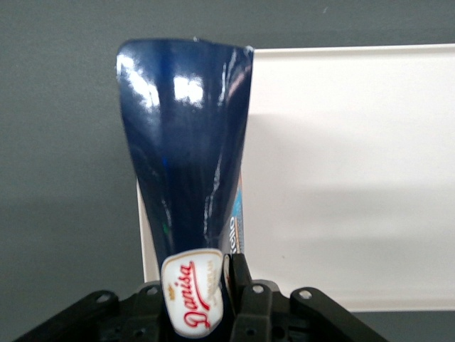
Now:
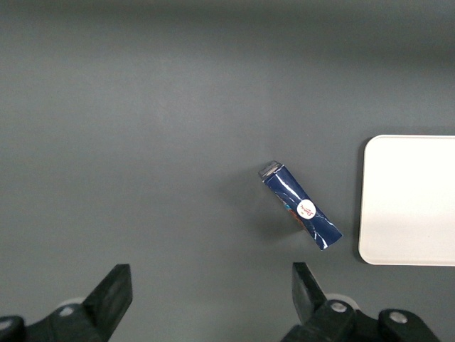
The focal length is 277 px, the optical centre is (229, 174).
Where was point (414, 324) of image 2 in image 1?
on the gripper
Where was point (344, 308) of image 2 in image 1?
on the gripper
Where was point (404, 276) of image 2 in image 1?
out of view
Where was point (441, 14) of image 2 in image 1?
out of view
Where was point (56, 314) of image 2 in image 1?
on the gripper
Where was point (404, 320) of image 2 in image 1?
on the gripper
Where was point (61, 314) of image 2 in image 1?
on the gripper
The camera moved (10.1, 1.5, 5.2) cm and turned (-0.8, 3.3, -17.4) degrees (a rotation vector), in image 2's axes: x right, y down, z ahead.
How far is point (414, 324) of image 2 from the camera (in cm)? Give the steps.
In image 1: it moves with the camera, so can't triangulate
Depth ≈ 9.1 cm
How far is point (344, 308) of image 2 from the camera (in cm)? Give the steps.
In image 1: it moves with the camera, so can't triangulate
Depth ≈ 10.1 cm
